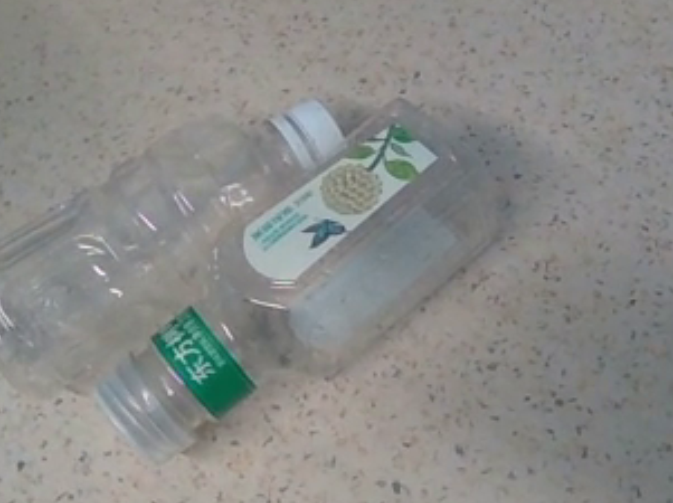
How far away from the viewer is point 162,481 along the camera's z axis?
0.341 meters

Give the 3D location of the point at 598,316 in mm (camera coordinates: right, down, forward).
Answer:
(101, 25, 332)

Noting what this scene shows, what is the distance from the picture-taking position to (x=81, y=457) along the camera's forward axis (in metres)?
0.356

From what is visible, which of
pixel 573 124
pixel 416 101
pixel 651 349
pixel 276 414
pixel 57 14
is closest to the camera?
pixel 651 349

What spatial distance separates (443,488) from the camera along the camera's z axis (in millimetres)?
312

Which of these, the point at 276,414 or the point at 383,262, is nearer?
the point at 383,262

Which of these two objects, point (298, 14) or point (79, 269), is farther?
point (298, 14)

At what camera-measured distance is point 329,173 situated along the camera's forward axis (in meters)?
0.326

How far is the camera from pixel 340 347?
32.9cm

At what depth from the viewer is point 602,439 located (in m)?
0.307

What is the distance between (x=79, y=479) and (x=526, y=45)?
27.6 centimetres

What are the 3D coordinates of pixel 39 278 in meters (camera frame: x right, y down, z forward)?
(-0.108, 0.010, 0.328)

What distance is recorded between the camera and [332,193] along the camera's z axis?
0.321m

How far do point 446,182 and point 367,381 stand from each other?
0.084 m

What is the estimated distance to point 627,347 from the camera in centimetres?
32.2

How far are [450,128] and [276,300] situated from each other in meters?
0.136

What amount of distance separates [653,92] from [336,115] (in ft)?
0.481

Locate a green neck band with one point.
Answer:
(204, 363)
